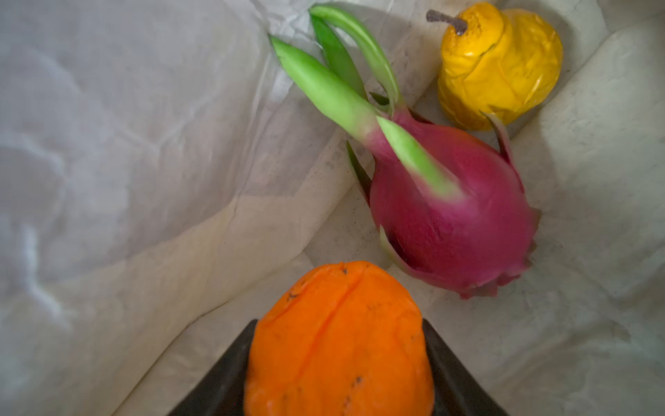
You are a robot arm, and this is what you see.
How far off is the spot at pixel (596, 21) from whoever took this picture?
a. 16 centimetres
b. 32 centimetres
a
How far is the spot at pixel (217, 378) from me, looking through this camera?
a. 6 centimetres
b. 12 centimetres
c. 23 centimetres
a
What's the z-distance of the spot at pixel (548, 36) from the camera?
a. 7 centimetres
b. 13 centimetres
b
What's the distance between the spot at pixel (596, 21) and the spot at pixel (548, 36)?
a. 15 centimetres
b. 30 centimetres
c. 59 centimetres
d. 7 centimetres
d
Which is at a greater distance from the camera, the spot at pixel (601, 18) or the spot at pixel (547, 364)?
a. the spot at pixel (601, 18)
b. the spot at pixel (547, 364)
a
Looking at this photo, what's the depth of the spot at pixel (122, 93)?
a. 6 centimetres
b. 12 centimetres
a
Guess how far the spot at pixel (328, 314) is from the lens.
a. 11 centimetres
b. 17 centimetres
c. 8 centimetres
c
